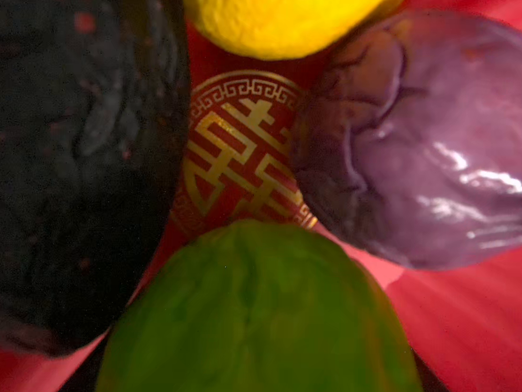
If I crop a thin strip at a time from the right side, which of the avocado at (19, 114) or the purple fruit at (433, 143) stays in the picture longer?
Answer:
the avocado
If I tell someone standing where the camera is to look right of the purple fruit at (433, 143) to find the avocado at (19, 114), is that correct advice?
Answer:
no
